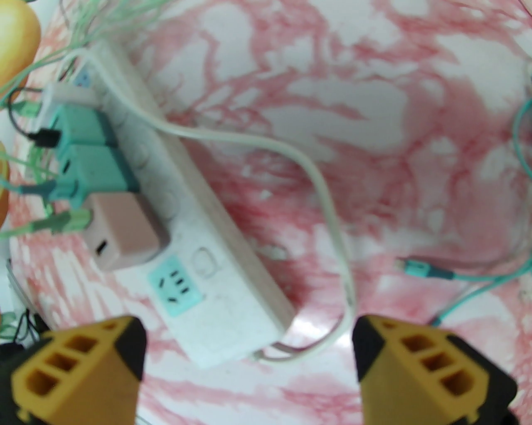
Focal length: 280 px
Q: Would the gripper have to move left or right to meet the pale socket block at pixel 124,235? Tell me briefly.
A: The pale socket block at pixel 124,235? left.
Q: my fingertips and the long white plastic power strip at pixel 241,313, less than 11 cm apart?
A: yes
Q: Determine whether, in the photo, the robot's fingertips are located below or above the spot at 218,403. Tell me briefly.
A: In the photo, the robot's fingertips are above the spot at 218,403.
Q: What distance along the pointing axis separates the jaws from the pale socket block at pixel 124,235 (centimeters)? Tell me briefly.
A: 5.2 cm.
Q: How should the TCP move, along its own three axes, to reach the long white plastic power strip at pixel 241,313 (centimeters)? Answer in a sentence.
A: Shift 0.7 cm to the left, 3.8 cm down and 4.4 cm forward.
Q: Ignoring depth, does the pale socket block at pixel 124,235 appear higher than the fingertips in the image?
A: Yes.
